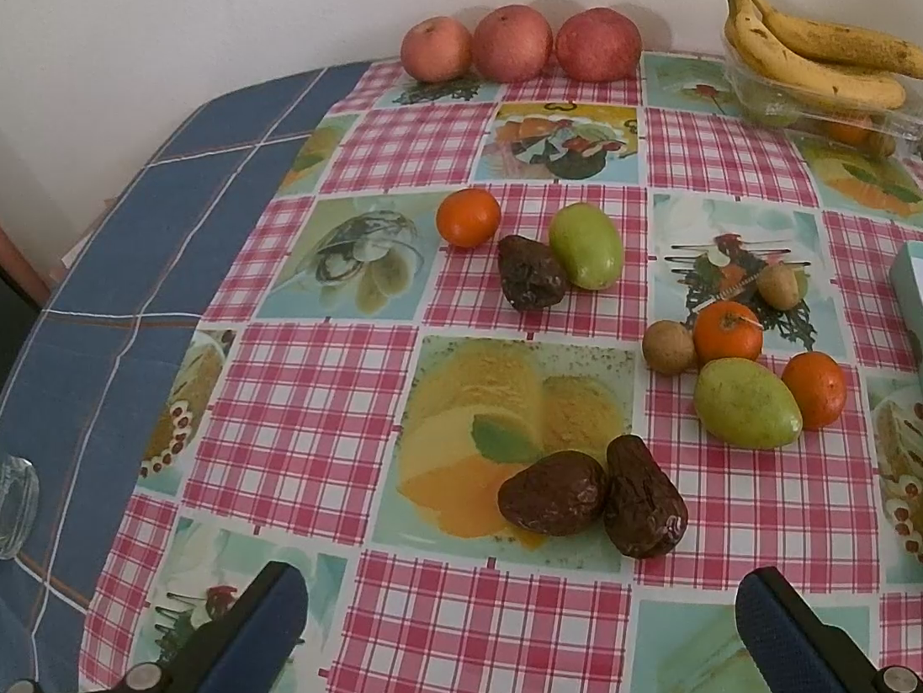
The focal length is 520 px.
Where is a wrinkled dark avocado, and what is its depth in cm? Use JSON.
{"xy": [645, 515], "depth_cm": 19.2}
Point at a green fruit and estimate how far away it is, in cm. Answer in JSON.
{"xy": [744, 405], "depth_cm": 20.6}
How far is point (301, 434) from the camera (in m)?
0.258
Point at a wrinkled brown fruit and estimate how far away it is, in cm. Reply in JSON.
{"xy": [533, 279], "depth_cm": 25.0}
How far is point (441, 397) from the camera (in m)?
0.259
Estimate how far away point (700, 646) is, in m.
0.191
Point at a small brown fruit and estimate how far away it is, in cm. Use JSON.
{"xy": [669, 349], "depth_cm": 23.6}
